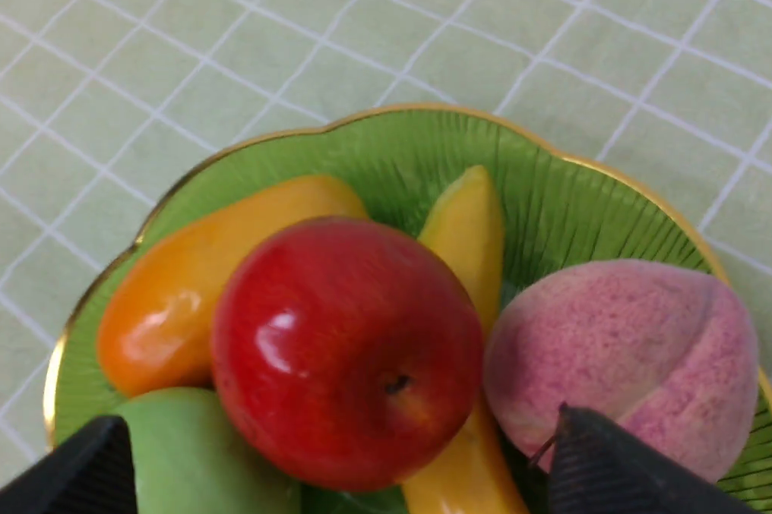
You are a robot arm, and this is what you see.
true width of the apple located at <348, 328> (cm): 8
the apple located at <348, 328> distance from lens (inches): 7
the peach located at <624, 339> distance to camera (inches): 8
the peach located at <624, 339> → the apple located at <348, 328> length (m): 0.08
